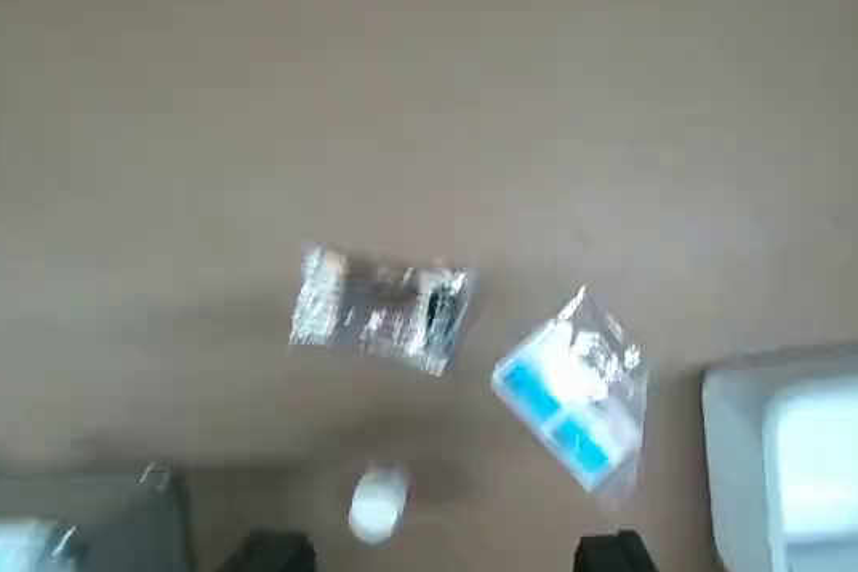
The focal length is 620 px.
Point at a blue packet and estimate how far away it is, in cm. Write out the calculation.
Position in the image: (573, 391)
Edges: (533, 332), (639, 448)
Size in pixels = sqrt((639 - 533)**2 + (448 - 332)**2) = 157 px
True size ~ 11.1 cm
Depth = focal length * true size / size in pixels = 620 * 11.1 / 157 = 43.8 cm
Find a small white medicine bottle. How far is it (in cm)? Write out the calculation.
Position in the image: (378, 500)
Edges: (353, 495), (404, 509)
Size in pixels = sqrt((404 - 353)**2 + (509 - 495)**2) = 53 px
True size ~ 3.2 cm
Depth = focal length * true size / size in pixels = 620 * 3.2 / 53 = 37.4 cm
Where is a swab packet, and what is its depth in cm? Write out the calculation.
Position in the image: (381, 308)
Edges: (296, 293), (460, 323)
Size in pixels = sqrt((460 - 296)**2 + (323 - 293)**2) = 167 px
True size ~ 11.5 cm
Depth = focal length * true size / size in pixels = 620 * 11.5 / 167 = 42.7 cm
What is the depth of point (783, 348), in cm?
42.5
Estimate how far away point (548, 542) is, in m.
0.447
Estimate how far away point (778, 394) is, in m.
0.316
